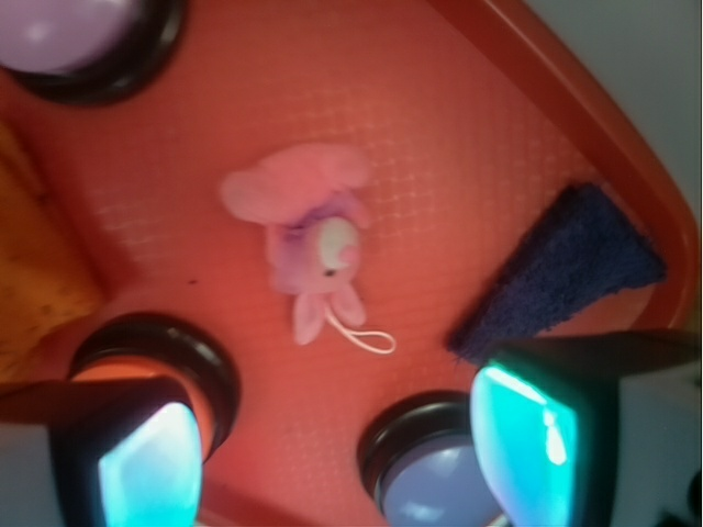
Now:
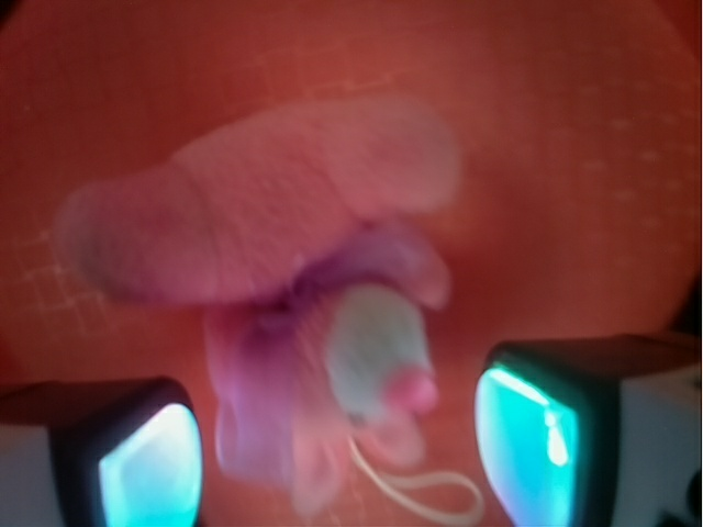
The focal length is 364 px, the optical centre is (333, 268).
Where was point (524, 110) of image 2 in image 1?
[418, 142]
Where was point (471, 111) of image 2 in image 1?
[391, 142]
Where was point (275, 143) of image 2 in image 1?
[301, 160]
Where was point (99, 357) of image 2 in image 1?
[192, 262]
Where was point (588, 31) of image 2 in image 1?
[454, 101]
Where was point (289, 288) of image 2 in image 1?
[304, 217]
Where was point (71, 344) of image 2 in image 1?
[177, 254]
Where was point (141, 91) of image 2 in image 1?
[229, 124]
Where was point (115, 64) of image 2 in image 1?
[216, 109]
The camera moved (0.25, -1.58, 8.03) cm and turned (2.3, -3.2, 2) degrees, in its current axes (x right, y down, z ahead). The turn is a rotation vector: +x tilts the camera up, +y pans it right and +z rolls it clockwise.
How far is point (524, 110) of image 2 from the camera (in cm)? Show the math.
Same point in image 1: (418, 142)
Lens distortion: too large to triangulate
Depth by eye ~ 7.5 cm
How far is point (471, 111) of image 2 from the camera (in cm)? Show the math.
Same point in image 1: (391, 142)
Lens distortion: small
With the camera's turn undone = (391, 142) rotated by (-2.3, 3.2, -2) degrees = (407, 155)
Disparity in x = 407 - 471 = -64 px
Pixels from centre = 407 - 333 = 74 px
Depth = (focal length * move right - pixels from centre * move ahead) / disparity = (364 * 0.25 - 74 * 8.03) / (-64) = (91 - 594.22) / (-64) = -503.22 / (-64) = 7.9 cm
